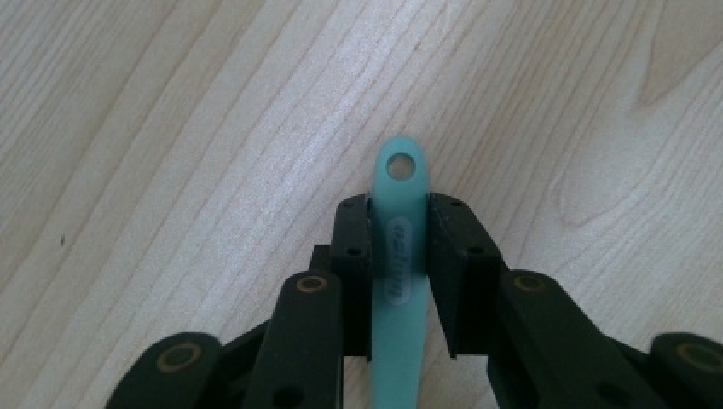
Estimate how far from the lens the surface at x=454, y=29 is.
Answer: 10.7cm
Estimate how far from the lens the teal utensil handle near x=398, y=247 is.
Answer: 9.1cm
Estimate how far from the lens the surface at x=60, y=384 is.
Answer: 11.4cm
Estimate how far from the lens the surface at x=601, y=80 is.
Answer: 10.8cm
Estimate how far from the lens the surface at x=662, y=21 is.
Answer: 10.6cm
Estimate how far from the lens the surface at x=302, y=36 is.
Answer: 10.7cm
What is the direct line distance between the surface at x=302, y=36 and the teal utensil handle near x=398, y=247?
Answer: 6.7cm
